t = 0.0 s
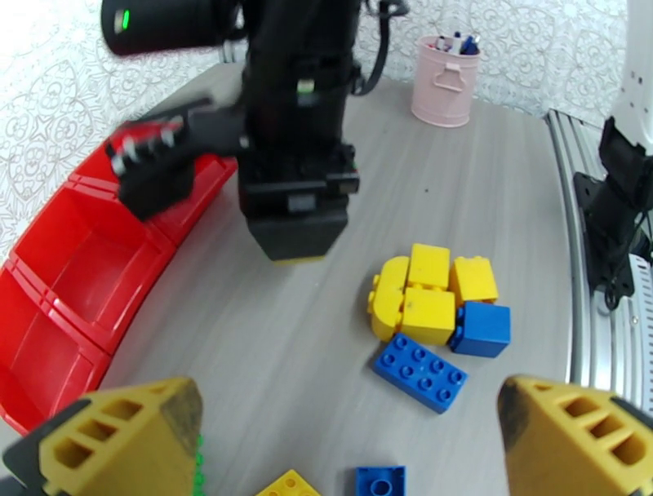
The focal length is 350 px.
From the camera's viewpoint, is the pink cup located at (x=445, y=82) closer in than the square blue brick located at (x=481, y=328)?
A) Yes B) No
B)
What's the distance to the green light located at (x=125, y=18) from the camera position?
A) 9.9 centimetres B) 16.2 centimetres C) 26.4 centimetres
A)
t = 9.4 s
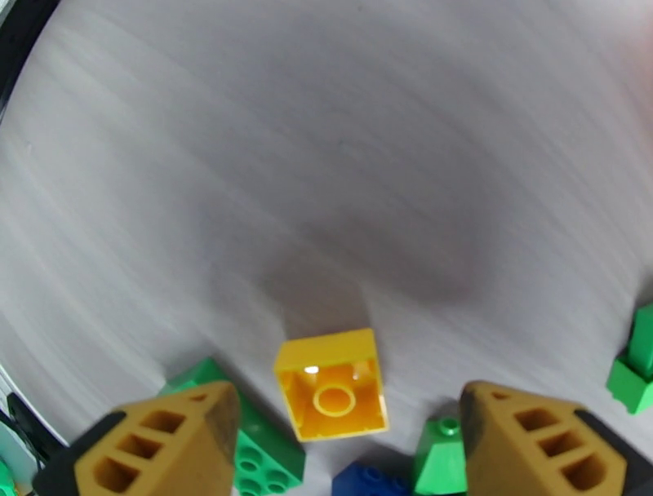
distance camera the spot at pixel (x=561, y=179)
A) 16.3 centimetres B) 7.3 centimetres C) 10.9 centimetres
C)
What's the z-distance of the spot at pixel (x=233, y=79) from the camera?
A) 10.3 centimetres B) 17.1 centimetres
A)
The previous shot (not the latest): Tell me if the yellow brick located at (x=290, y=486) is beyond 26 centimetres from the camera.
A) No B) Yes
A)
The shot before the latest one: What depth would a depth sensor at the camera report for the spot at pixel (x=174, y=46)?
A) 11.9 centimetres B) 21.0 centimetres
A)
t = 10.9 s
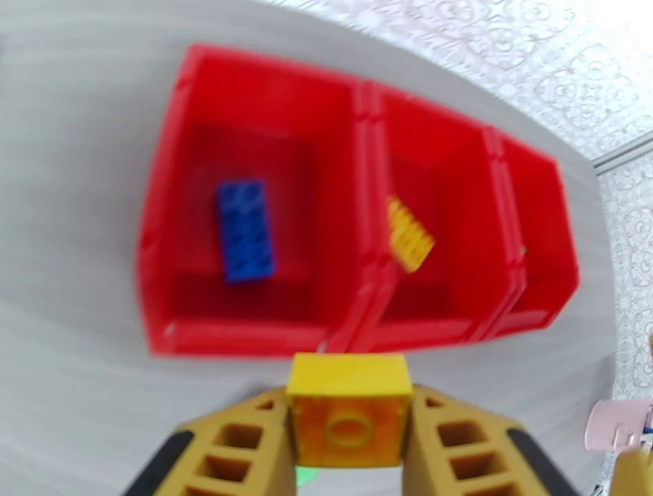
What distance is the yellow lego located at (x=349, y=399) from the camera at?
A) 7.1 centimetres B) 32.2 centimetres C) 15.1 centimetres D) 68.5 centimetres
A)
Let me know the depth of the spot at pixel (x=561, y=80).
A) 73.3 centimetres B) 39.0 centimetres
B)
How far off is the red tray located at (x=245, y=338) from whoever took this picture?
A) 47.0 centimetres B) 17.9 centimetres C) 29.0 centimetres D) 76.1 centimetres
B)
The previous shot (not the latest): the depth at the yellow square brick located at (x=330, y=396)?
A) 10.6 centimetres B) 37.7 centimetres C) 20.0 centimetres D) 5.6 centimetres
A)
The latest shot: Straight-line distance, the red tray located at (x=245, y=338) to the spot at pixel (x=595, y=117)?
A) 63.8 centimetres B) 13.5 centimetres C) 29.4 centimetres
A)
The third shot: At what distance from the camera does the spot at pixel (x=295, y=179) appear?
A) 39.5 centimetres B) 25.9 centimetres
B)
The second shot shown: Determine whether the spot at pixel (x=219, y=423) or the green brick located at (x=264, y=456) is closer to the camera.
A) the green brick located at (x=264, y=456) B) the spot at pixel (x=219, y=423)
B)
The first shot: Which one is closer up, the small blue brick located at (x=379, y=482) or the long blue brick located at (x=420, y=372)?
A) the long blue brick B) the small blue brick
B)
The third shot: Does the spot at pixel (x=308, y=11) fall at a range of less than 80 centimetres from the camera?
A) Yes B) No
A)
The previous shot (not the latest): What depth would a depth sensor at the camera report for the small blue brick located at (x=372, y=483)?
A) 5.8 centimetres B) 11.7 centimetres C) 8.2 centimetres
B)
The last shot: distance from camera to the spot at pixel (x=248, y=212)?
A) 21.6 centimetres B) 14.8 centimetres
A)
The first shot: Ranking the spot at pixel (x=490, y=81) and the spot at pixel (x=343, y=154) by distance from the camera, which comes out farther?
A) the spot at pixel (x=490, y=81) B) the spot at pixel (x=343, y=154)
A)
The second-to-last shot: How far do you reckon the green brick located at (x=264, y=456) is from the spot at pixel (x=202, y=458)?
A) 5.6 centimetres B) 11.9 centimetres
A)
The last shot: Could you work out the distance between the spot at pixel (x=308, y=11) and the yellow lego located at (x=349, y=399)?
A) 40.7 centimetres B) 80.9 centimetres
A)
